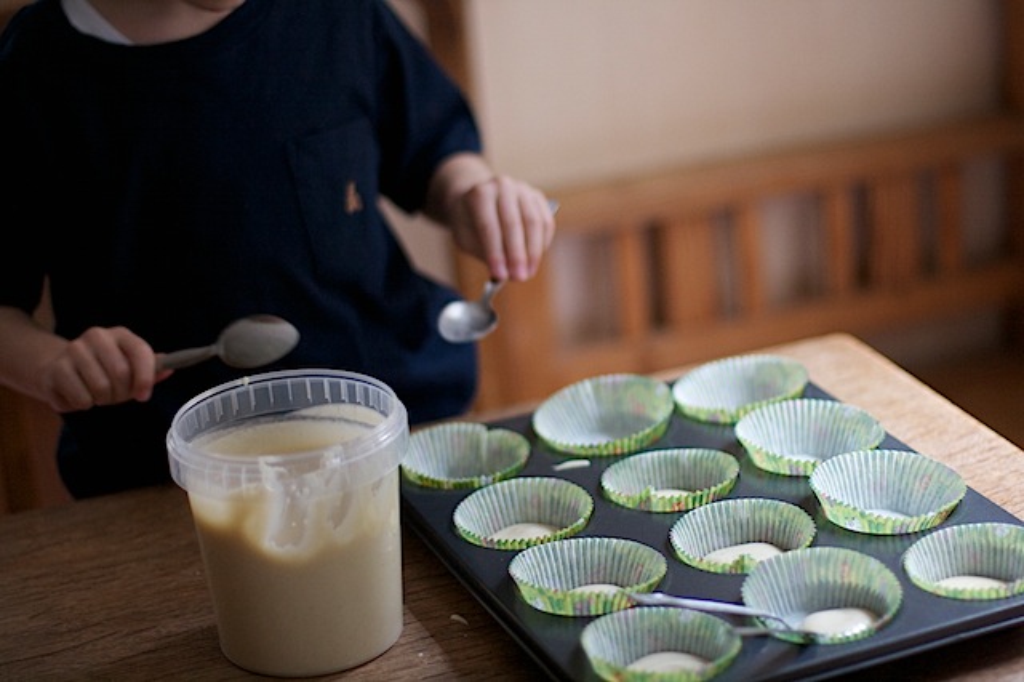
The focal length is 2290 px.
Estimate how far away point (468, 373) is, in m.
1.520
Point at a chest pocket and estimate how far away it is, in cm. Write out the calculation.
Pixel: (340, 200)
Edges: (330, 130), (351, 282)
Apparent size = √((351 − 330)² + (282 − 130)²) = 153 px
Actual size ≈ 9.4 cm
Distance from the camera = focal length × actual size ÷ apparent size = 2290 × 9.4 ÷ 153 = 140.7 cm
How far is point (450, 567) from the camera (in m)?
1.171
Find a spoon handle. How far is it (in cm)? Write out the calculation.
Pixel: (698, 604)
Edges: (629, 596), (778, 617)
Apparent size = √((778 − 629)² + (617 − 596)²) = 150 px
Actual size ≈ 7.0 cm
Distance from the camera = focal length × actual size ÷ apparent size = 2290 × 7.0 ÷ 150 = 106.9 cm
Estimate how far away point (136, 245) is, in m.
1.368
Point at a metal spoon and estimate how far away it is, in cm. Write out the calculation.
Pixel: (728, 610)
Edges: (629, 593), (816, 637)
Apparent size = √((816 − 629)² + (637 − 593)²) = 192 px
Actual size ≈ 8.8 cm
Distance from the camera = focal length × actual size ÷ apparent size = 2290 × 8.8 ÷ 192 = 105.0 cm
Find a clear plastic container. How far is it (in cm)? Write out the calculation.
Pixel: (298, 514)
Edges: (279, 373), (317, 671)
Apparent size = √((317 − 279)² + (671 − 373)²) = 300 px
Actual size ≈ 14.1 cm
Distance from the camera = focal length × actual size ÷ apparent size = 2290 × 14.1 ÷ 300 = 107.6 cm
